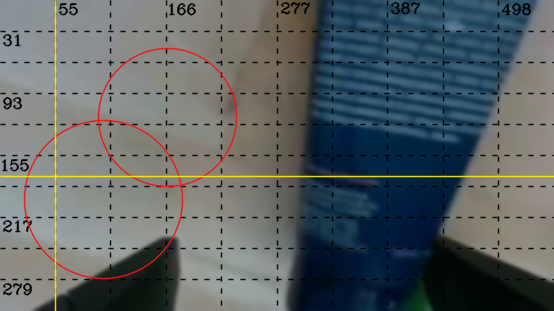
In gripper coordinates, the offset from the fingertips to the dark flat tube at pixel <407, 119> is 1.6 cm to the right, 3.8 cm up and 1.3 cm back.
